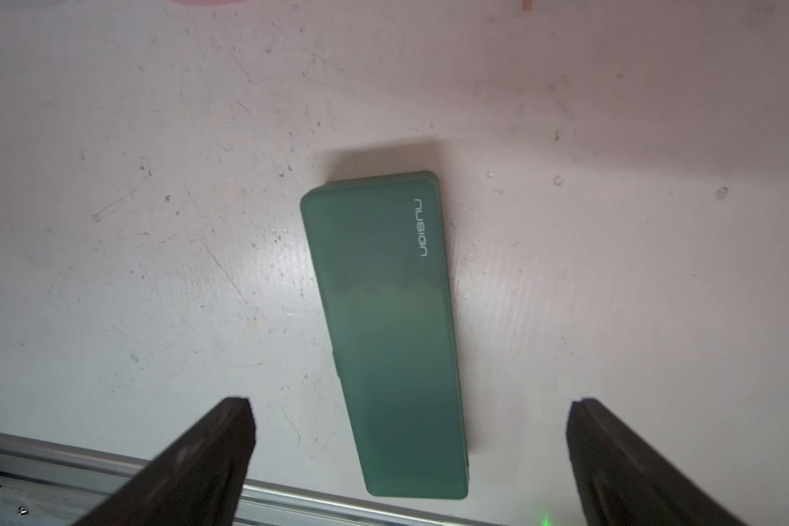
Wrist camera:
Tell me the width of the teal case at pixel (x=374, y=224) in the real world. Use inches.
Best guess: 2.6 inches.
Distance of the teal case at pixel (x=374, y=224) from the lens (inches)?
6.3 inches.
